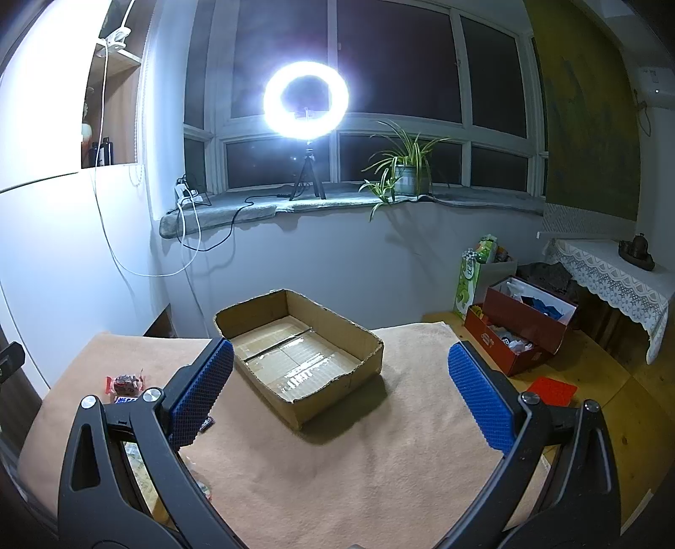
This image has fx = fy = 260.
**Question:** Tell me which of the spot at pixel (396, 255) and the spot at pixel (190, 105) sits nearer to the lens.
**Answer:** the spot at pixel (396, 255)

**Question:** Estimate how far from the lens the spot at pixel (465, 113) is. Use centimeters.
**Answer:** 138.1 cm

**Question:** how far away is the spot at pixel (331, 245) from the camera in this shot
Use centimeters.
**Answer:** 82.8 cm

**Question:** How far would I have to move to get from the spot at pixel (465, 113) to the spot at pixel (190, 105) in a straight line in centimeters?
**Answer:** 169.5 cm

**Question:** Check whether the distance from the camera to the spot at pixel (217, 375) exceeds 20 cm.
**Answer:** nope

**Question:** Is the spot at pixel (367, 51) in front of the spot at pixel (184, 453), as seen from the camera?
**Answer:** nope

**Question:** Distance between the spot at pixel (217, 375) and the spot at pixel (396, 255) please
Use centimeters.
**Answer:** 81.7 cm

